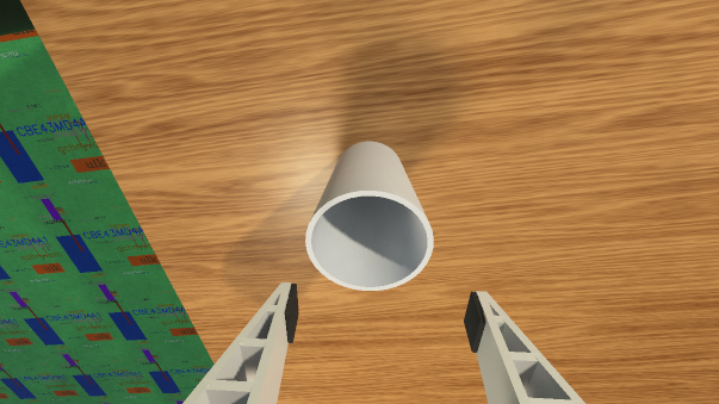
### What direction, left or right, puts the gripper in line with pixel (x=512, y=279)?
right

### How much does the wrist need to advance for the fingertips to be even with the cup at (x=369, y=224), in meters?
0.090

### Quick one: gripper-relative move to pixel (x=657, y=37), all three components, in meters?
0.151 right / 0.086 up / 0.120 forward

### tcp to pixel (x=512, y=279) along the approach axis, how far
I need it in meters.
0.120

